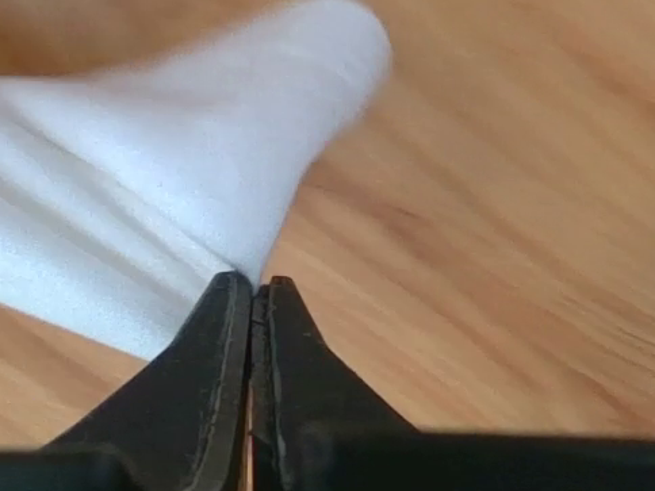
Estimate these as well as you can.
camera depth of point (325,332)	0.273 meters
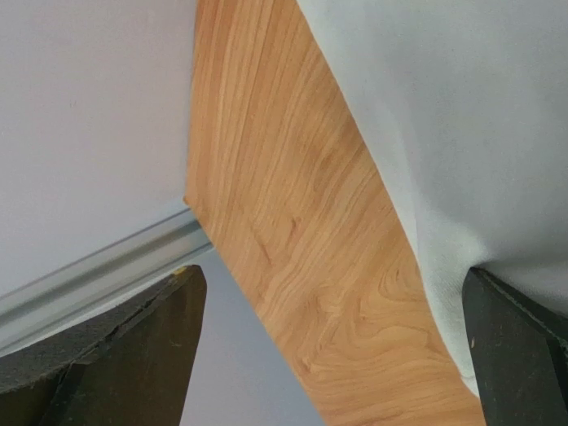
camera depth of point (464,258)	0.142 meters
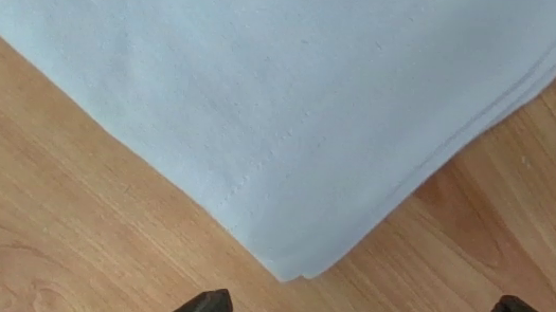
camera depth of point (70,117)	0.162 meters
